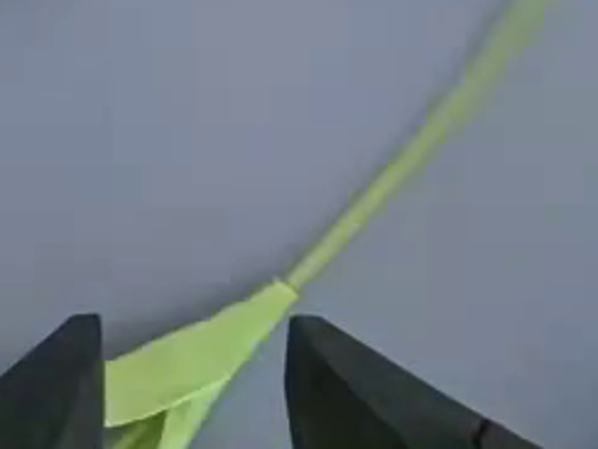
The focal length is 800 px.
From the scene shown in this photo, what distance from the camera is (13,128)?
0.632 feet

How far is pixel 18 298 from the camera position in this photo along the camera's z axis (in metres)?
0.199

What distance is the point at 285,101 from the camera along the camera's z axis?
0.212m

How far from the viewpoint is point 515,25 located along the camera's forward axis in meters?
0.227

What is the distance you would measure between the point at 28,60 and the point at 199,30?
4.5cm

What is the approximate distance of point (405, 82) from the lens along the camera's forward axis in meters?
0.221

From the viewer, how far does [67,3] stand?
0.193 m

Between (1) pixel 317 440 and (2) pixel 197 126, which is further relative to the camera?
(2) pixel 197 126

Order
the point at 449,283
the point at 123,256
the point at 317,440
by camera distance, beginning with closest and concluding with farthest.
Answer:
the point at 317,440 < the point at 123,256 < the point at 449,283

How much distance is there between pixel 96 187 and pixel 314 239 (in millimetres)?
60

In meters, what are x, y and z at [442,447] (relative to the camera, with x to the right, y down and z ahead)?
(0.012, 0.019, 0.073)

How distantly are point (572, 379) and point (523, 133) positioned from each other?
0.072 m

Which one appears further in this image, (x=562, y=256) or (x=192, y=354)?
(x=562, y=256)

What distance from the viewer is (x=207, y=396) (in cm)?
21.5

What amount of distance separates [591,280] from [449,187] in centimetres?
5.0

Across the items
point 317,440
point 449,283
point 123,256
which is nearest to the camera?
point 317,440

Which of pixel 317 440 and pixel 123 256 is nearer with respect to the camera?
pixel 317 440

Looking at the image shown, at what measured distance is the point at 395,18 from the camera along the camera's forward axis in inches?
8.59

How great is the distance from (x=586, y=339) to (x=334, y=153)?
0.092 m

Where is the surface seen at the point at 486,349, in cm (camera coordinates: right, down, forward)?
(5.0, 3.5, 23.8)

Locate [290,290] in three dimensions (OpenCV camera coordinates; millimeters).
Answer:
(-3, 18, 219)

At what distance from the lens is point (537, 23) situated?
0.752 feet

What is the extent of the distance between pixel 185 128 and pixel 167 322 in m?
0.052
